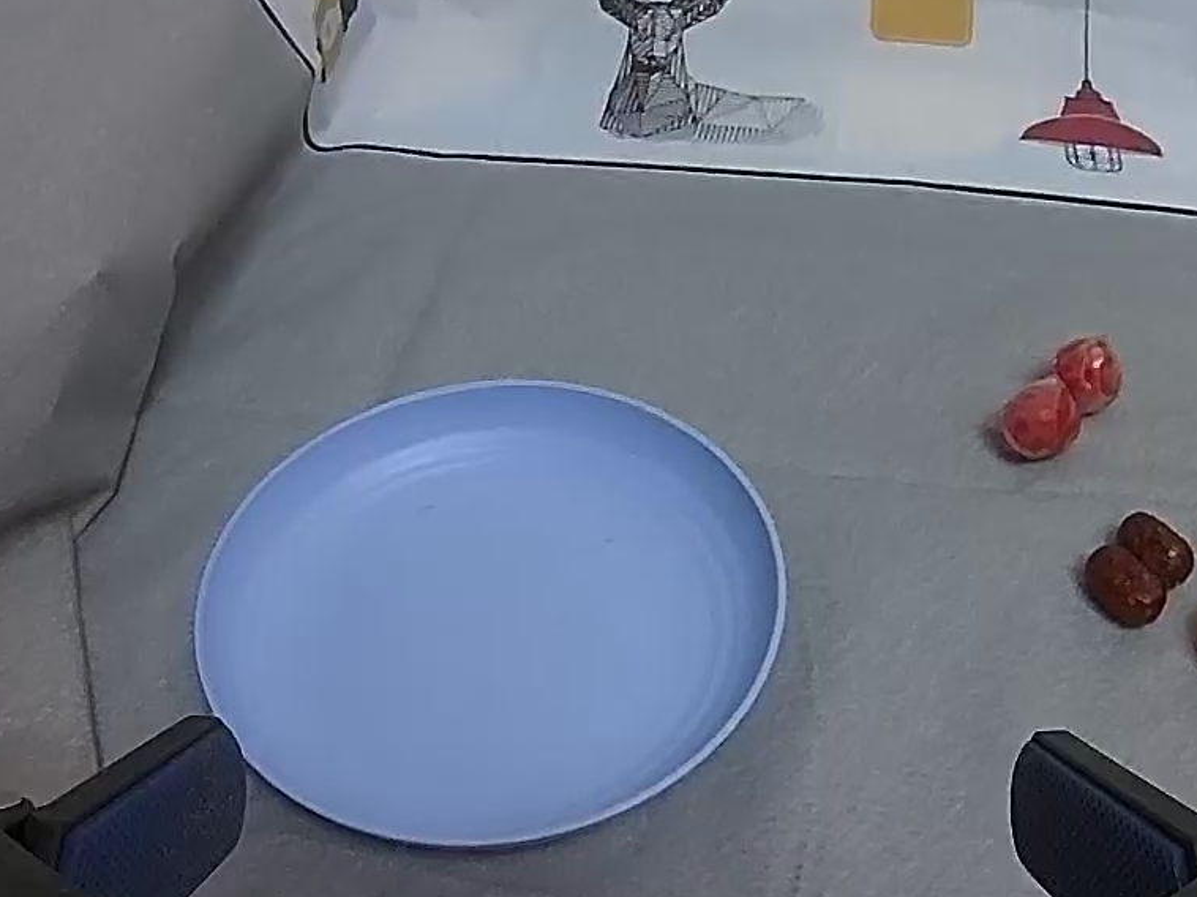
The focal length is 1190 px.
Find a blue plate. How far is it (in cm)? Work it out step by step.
Pixel: (485, 613)
Edges: (196, 613), (784, 613)
Apparent size = 784 - 196 = 588 px
Physical size ≈ 19.4 cm
Distance = focal length × physical size / apparent size = 1190 × 19.4 / 588 = 39.3 cm
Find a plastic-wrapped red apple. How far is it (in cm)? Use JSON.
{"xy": [1091, 371], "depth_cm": 44.2}
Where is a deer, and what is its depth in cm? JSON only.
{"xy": [652, 100], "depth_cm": 64.3}
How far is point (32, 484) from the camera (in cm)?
39.0
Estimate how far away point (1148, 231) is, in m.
0.540
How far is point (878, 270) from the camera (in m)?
0.529
